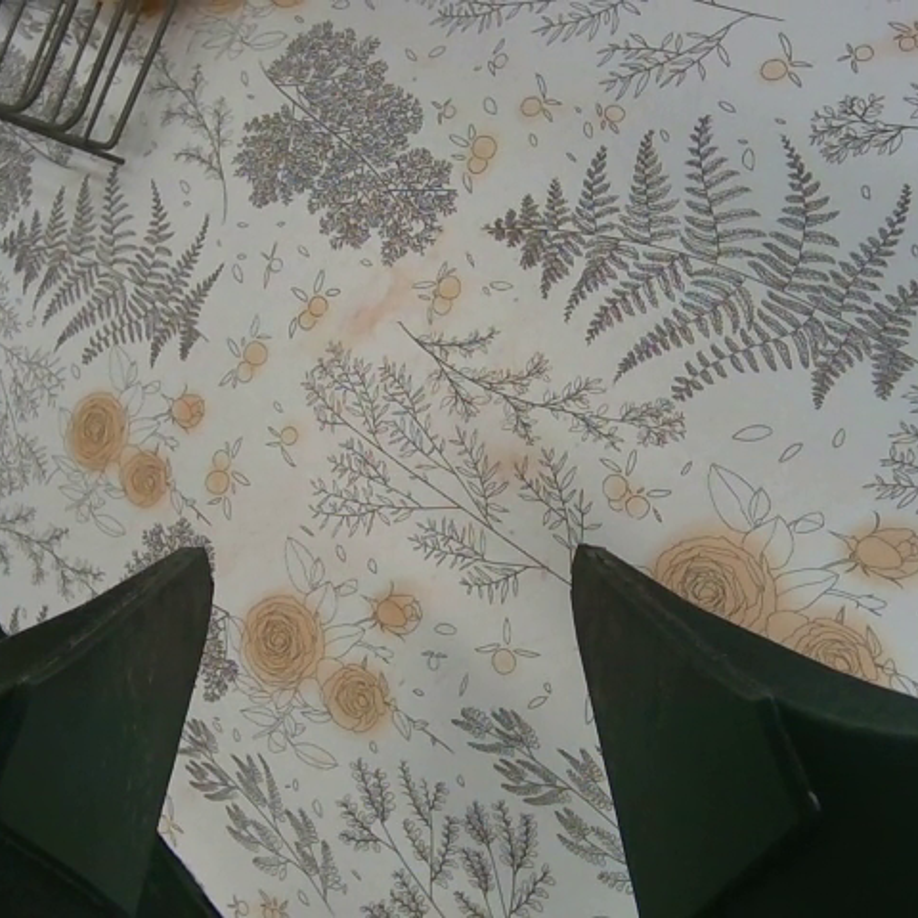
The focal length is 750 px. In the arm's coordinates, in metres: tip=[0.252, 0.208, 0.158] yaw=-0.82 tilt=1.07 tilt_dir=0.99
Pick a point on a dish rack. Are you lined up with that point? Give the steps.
Dish rack: pixel (58, 67)
Where the gripper would land, going straight down: (546, 573)
Gap right in the image ≈ -0.262 m
Gap up in the image ≈ 0.279 m
Image right, in the arm's axes = (cos(yaw), sin(yaw)) = (cos(-0.82), sin(-0.82)) = (0.682, -0.731)
Image up, in the arm's axes = (-sin(yaw), cos(yaw)) = (0.731, 0.682)
Move = gap right × image right + gap up × image up = -0.262 × (0.682, -0.731) + 0.279 × (0.731, 0.682) = (0.025, 0.382) m
Goal = tip + move = (0.252, 0.208) + (0.025, 0.382) = (0.277, 0.590) m
Length of the move = √(0.025² + 0.382²) = 0.383 m
Lined up (within 0.02 m)? 0.383 ≥ 0.02, so no
